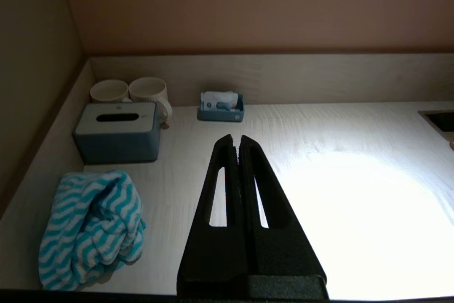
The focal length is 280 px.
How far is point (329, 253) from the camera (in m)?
0.47
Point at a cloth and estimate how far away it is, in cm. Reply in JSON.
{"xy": [91, 242], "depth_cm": 39.0}
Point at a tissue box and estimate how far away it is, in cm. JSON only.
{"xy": [118, 130], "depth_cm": 54.2}
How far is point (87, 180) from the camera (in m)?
0.41
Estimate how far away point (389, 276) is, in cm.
45.1
